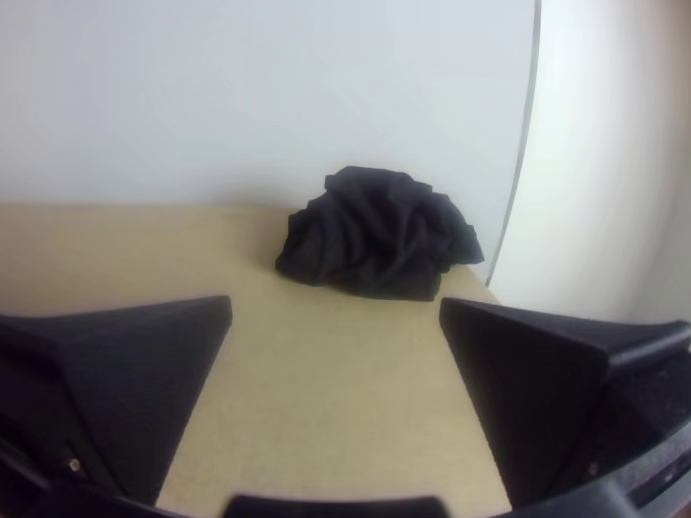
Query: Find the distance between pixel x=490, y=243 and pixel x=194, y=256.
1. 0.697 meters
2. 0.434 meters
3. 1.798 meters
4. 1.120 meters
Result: 1.
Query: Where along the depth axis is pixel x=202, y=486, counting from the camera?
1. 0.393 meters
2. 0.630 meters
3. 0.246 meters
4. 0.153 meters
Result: 4.
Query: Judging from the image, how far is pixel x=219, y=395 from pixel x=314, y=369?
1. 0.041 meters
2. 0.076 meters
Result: 2.
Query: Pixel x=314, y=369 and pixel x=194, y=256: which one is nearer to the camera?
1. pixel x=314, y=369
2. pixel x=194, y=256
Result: 1.
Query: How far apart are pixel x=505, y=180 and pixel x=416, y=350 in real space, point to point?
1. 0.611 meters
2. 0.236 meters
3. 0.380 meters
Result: 1.
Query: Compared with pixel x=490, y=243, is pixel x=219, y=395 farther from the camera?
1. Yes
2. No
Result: 2.
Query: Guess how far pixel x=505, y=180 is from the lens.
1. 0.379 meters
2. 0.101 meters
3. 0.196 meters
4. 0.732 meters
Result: 4.
